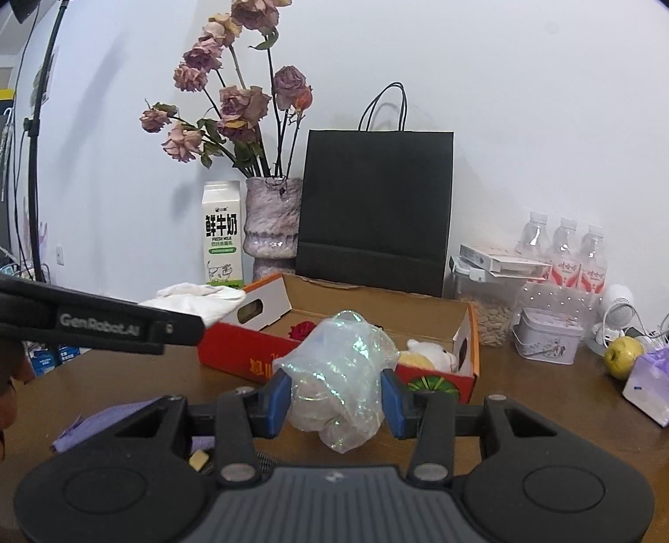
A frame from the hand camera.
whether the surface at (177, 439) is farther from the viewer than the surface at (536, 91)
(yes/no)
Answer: no
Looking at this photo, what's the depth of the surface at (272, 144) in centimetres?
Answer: 64.7 cm
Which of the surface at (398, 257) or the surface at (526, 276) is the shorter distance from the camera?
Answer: the surface at (526, 276)
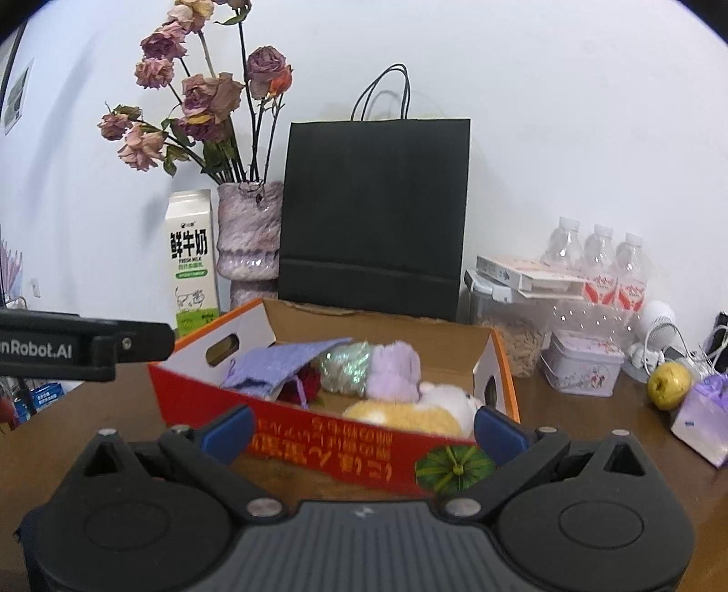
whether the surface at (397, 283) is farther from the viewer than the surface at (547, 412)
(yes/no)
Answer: yes
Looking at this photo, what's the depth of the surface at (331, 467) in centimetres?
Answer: 25.0 cm
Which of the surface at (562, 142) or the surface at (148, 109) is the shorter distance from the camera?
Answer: the surface at (562, 142)
